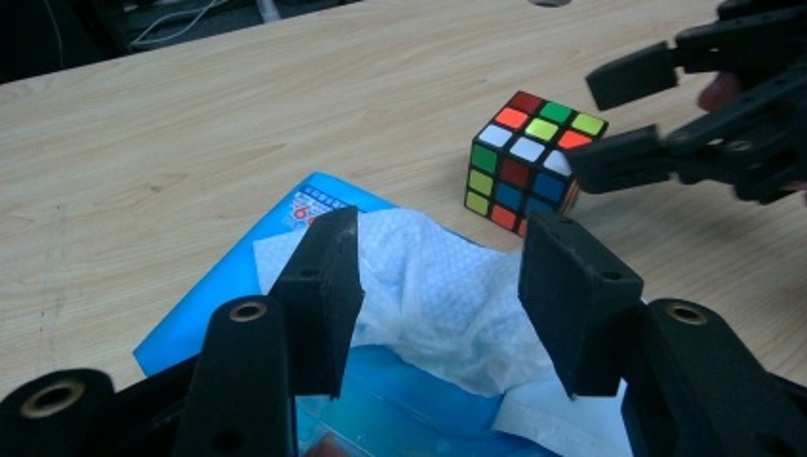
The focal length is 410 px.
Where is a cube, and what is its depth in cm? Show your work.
Location: (522, 183)
Opposite edges: (500, 224), (554, 102)
Size in the image = sqrt((554 - 500)^2 + (224 - 102)^2) = 133 px
Physical size ≈ 7.6 cm
Depth = focal length * physical size / size in the image = 410 * 7.6 / 133 = 23.4 cm
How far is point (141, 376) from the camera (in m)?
0.207
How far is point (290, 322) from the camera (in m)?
0.076
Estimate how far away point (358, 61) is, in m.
0.376
